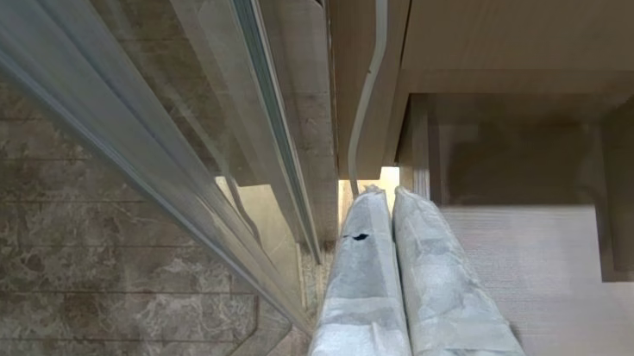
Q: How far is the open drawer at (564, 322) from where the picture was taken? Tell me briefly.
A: Looks like 61.5 centimetres.
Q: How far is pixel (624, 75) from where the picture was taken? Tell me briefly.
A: Looks like 48.1 centimetres.
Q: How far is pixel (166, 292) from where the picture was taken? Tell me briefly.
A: Looks like 82.4 centimetres.
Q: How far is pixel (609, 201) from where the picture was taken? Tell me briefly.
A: Looks like 62.8 centimetres.
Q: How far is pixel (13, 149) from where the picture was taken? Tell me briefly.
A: Looks like 89.4 centimetres.
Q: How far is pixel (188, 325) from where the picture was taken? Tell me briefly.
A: Looks like 80.8 centimetres.
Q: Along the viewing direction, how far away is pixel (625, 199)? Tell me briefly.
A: Close to 58.8 centimetres.
